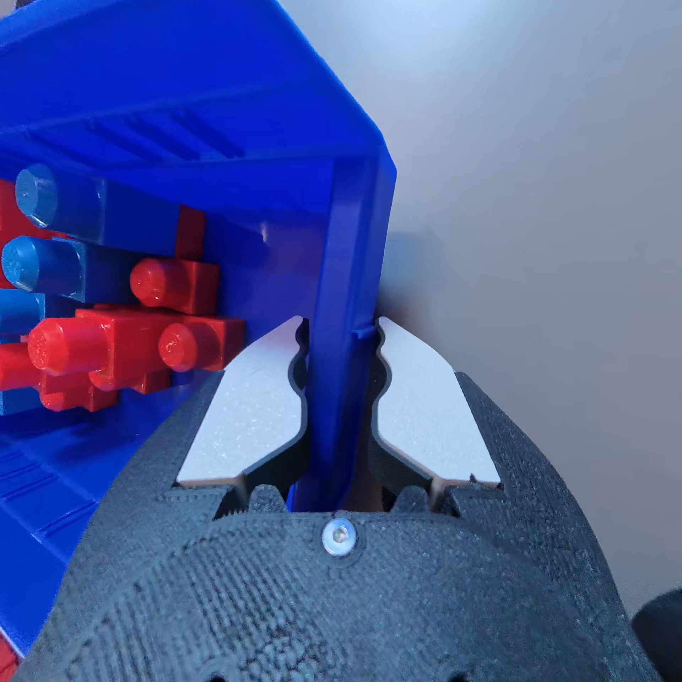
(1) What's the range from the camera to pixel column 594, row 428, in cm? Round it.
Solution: 12 centimetres.
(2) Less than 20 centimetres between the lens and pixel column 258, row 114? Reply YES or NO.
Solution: YES.
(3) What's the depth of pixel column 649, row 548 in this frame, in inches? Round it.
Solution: 4 inches.
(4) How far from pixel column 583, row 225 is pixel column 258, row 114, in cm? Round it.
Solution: 12 centimetres.
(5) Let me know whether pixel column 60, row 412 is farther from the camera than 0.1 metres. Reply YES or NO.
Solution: YES.
